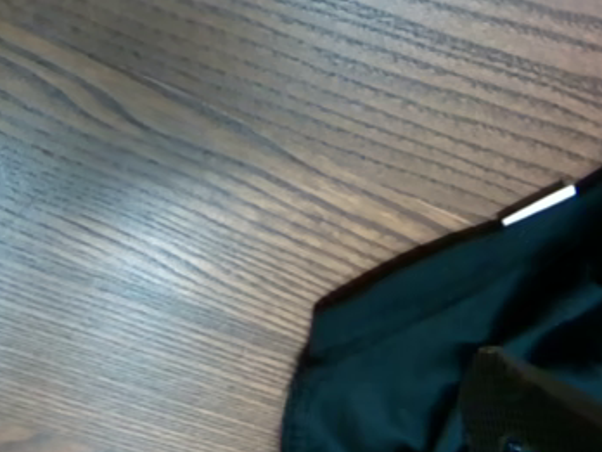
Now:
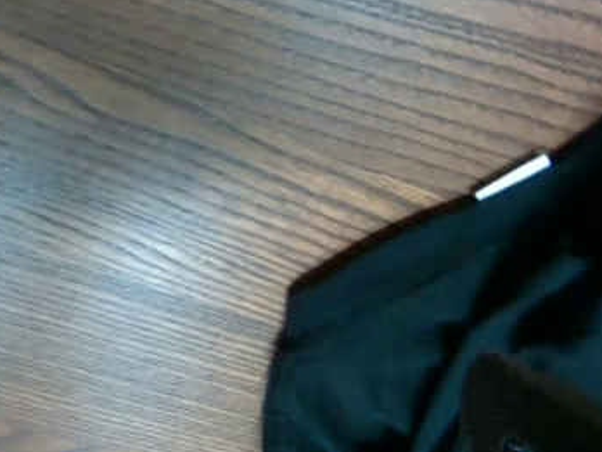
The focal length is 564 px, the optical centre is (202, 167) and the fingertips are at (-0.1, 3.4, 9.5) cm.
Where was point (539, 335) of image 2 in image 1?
[559, 358]
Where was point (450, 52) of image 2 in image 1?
[489, 83]
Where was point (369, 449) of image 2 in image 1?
out of view
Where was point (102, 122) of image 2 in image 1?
[148, 136]
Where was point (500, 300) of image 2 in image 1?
[522, 324]
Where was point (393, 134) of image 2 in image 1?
[428, 159]
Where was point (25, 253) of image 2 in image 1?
[60, 261]
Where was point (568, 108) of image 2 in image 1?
[598, 141]
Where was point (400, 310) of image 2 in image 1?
[423, 331]
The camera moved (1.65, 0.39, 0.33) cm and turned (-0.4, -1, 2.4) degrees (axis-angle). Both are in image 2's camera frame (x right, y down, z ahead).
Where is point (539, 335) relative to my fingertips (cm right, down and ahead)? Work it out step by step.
In image 1: (559, 358)
Lens distortion: small
Without the rotation = (559, 358) rotated by (0.4, 1, -2.4) degrees = (580, 340)
Disparity in x = 580 − 539 = 41 px
Pixels from centre = 580 − 202 = 378 px
Depth = (focal length × move right − pixels from centre × move ahead) / disparity = (564 × 1.65 − 378 × 0.33) / 41 = (930.6 − 124.74) / 41 = 805.86 / 41 = 19.7 cm
Right of the camera ≈ 11.9 cm
Down from the camera ≈ 6.0 cm
Offset = (right, down, depth) − fingertips = (11.9, 6.0, 19.7) − (-0.1, 3.4, 9.5) = (12.0, 2.6, 10.2) cm
Between the fingers? no
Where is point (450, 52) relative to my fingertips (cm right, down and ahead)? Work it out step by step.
In image 1: (489, 83)
Lens distortion: small
Without the rotation = (489, 83) rotated by (0.4, 1, -2.4) degrees = (498, 66)
Disparity in x = 498 − 450 = 48 px
Pixels from centre = 498 − 202 = 296 px
Depth = (focal length × move right − pixels from centre × move ahead) / disparity = (564 × 1.65 − 296 × 0.33) / 48 = (930.6 − 97.68) / 48 = 832.92 / 48 = 17.4 cm
Right of the camera = (x − centre x) × depth / focal length = (450 − 202) × 17.4 / 564 = 7.7 cm
Down from the camera = (y − centre y) × depth / focal length = (52 − 167) × 17.4 / 564 = -3.5 cm
Offset = (right, down, depth) − fingertips = (7.7, -3.5, 17.4) − (-0.1, 3.4, 9.5) = (7.8, -6.9, 7.9) cm
Between the fingers? no
